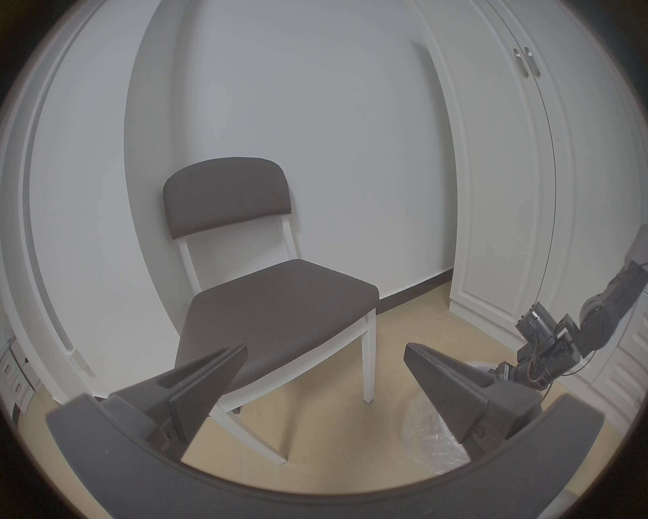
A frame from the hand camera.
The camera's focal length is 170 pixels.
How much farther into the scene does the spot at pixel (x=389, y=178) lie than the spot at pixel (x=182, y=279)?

about 30.4 cm

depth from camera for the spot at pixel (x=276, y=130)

about 52.5 cm

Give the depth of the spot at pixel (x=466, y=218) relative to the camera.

about 59.7 cm

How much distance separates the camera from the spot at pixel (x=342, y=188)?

about 66.5 cm

